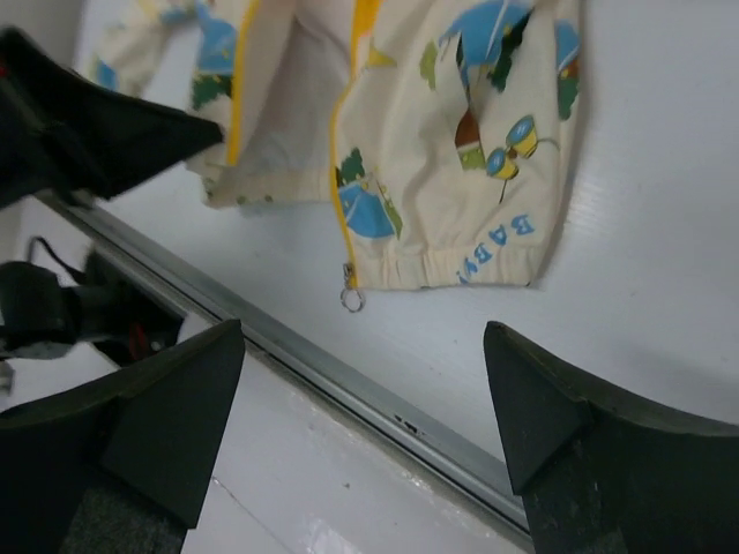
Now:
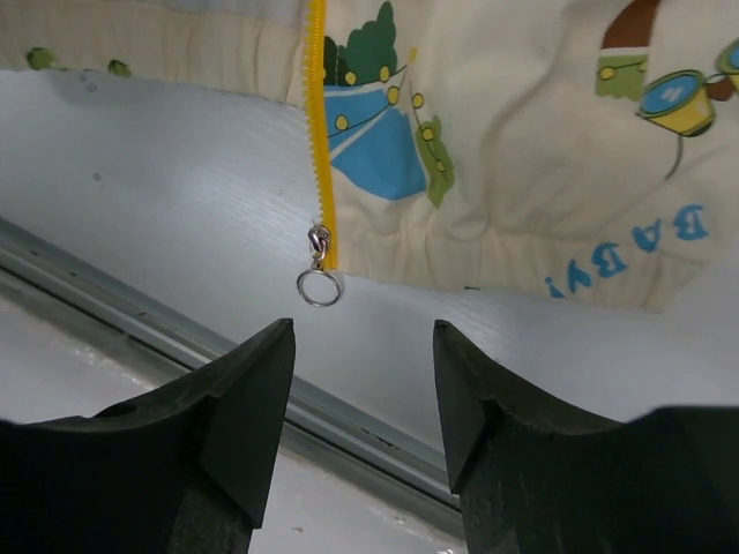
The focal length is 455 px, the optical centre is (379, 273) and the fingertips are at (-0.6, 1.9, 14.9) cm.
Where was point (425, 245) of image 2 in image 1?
[396, 263]
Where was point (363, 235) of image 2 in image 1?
[364, 262]
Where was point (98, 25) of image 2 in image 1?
[262, 183]
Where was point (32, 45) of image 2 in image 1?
[239, 195]
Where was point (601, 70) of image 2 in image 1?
[462, 157]
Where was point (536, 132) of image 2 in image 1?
[435, 193]
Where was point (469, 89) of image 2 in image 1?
[398, 178]
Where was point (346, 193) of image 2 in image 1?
[354, 239]
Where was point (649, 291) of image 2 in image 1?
[508, 267]
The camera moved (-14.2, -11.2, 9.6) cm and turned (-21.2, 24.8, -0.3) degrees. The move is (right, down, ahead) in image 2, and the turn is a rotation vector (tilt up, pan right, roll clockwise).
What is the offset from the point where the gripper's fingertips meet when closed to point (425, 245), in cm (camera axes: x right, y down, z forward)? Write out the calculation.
Same point in image 1: (396, 263)
Lens distortion: small
Corrected for the turn = (396, 263) rotated by (21.2, -24.8, 0.3) degrees = (179, 72)
Parallax in x = 179 - 425 = -246 px
Pixels from centre = 179 - 379 = -200 px
Depth = (focal length * move right - pixels from centre * move ahead) / parallax = (455 * (-14.2) - (-200) * 9.6) / (-246) = (-6461 - (-1920)) / (-246) = -4541 / (-246) = 18.5 cm
Right of the camera = (x - centre x) * depth / focal length = (425 - 379) * 18.5 / 455 = 1.9 cm
Down from the camera = (y - centre y) * depth / focal length = (245 - 273) * 18.5 / 455 = -1.1 cm
From the fingertips = (right, down, depth) - fingertips = (1.9, -1.1, 18.5) - (-0.6, 1.9, 14.9) = (2.5, -3.0, 3.6) cm
Between the fingers? no
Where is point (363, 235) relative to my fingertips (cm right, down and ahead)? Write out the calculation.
Same point in image 1: (364, 262)
Lens distortion: small
Corrected for the turn = (364, 262) rotated by (21.2, -24.8, 0.3) degrees = (137, 67)
Parallax in x = 137 - 363 = -226 px
Pixels from centre = 137 - 379 = -242 px
Depth = (focal length * move right - pixels from centre * move ahead) / parallax = (455 * (-14.2) - (-242) * 9.6) / (-226) = (-6461 - (-2323.2)) / (-226) = -4137.8 / (-226) = 18.3 cm
Right of the camera = (x - centre x) * depth / focal length = (363 - 379) * 18.3 / 455 = -0.6 cm
Down from the camera = (y - centre y) * depth / focal length = (235 - 273) * 18.3 / 455 = -1.5 cm
From the fingertips = (right, down, depth) - fingertips = (-0.6, -1.5, 18.3) - (-0.6, 1.9, 14.9) = (0.0, -3.4, 3.4) cm
Between the fingers? no
